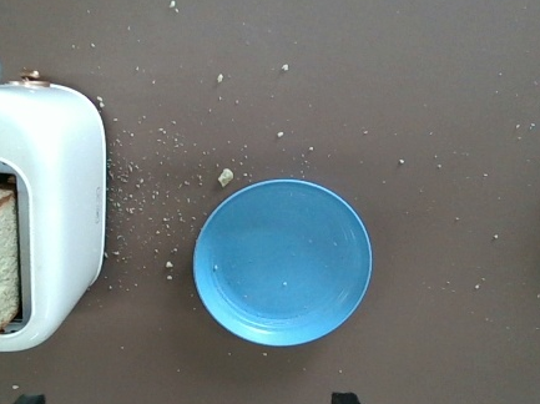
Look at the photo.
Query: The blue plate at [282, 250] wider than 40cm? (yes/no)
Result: No
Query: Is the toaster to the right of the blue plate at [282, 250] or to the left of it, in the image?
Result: Left
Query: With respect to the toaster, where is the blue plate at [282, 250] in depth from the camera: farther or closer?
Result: Farther
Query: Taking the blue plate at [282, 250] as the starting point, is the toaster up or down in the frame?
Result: Up
